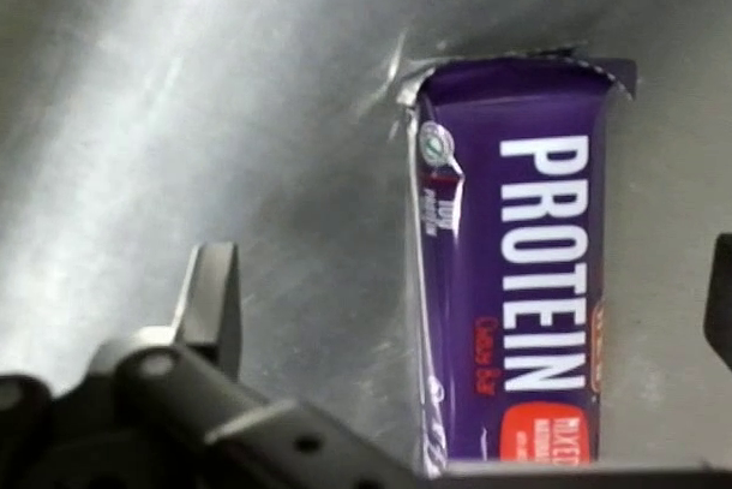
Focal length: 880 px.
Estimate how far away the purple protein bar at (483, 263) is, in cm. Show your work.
Physical size: about 3.8 cm
Edge pixels: (418, 263), (601, 263)
Size in the image = 601 - 418 = 183 px
Distance from the camera = focal length * physical size / size in the image = 880 * 3.8 / 183 = 18.3 cm
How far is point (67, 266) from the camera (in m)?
0.196
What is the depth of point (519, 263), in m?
0.180
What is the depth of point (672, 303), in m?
0.205
